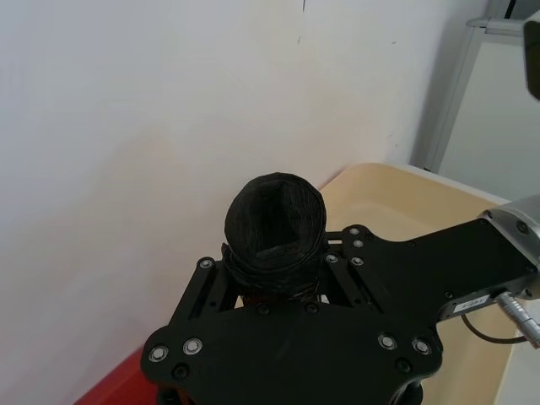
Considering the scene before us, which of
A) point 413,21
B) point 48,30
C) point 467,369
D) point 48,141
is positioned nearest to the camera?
point 48,30

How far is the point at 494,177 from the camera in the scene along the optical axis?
664mm

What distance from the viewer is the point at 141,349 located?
30.2 cm

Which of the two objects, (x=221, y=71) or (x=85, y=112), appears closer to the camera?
(x=85, y=112)

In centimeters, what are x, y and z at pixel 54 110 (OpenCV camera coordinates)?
(-11.8, -5.1, 18.0)

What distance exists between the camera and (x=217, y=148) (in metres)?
0.29

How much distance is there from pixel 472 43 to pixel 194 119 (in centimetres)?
57.5

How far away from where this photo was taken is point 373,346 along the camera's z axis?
107mm

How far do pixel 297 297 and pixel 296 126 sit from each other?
0.836 feet

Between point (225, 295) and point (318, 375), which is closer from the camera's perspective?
point (318, 375)

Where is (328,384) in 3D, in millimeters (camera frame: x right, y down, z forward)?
(18, 54, 98)

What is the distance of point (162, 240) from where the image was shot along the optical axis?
10.97 inches

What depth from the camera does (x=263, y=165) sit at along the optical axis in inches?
13.72

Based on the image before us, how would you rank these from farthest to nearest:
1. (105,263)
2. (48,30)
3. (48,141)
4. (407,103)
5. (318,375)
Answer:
(407,103)
(105,263)
(48,141)
(48,30)
(318,375)

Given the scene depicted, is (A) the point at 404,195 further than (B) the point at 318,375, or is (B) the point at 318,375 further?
(A) the point at 404,195

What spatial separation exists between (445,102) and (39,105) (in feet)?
2.29

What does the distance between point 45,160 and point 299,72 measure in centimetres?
23.9

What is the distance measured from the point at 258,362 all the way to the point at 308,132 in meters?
0.32

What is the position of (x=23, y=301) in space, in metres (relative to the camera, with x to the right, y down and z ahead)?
(-0.152, 0.061, 0.204)

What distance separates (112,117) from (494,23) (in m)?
0.64

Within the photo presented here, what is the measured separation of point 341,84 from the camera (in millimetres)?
402

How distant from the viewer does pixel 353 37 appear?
0.38m

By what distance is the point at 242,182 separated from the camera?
33.2 centimetres
